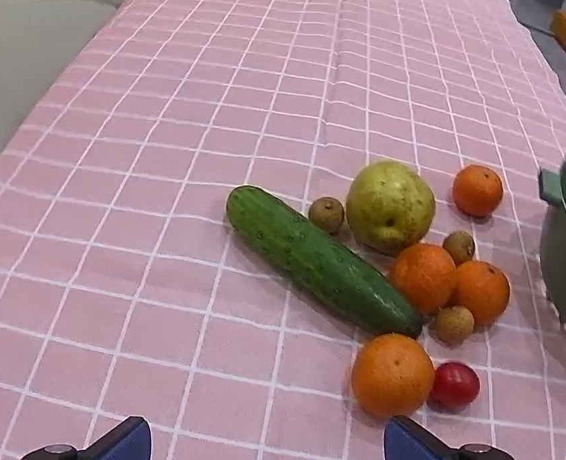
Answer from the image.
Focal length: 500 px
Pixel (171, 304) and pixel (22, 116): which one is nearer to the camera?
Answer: pixel (171, 304)
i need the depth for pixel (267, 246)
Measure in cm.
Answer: about 32.4 cm
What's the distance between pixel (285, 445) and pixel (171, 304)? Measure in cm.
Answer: about 11.4 cm
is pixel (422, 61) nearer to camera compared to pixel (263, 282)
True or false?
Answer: false
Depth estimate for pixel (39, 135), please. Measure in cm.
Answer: about 41.2 cm
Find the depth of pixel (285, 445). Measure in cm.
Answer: about 25.5 cm
